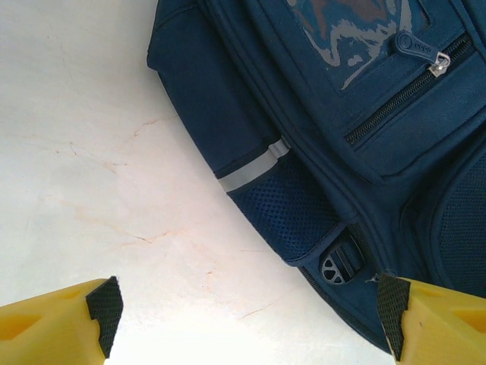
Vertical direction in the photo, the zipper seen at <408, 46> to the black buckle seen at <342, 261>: down.
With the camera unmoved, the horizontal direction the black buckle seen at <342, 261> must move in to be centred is left.
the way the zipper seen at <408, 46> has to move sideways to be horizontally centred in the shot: left.
